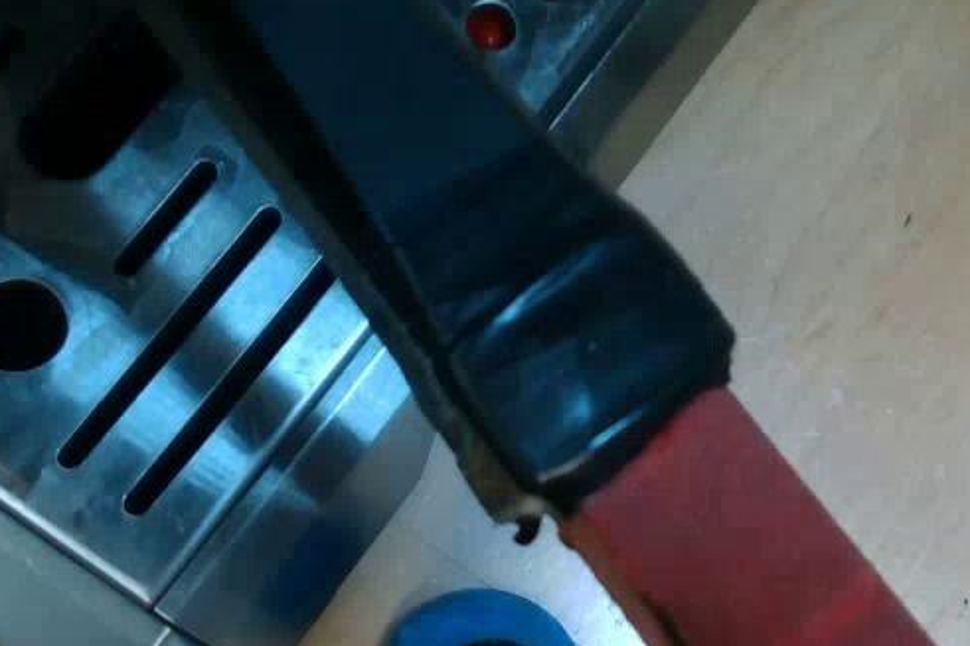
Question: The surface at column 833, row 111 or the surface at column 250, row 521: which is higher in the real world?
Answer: surface at column 250, row 521

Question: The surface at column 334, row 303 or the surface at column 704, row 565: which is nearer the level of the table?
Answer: surface at column 334, row 303

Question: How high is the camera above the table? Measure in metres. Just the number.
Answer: 0.297

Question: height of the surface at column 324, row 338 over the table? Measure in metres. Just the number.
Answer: 0.056

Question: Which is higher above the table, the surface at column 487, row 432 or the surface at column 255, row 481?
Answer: surface at column 487, row 432

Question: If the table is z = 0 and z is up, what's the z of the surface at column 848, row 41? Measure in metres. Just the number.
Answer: 0.000

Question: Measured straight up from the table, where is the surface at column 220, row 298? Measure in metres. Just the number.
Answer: 0.057

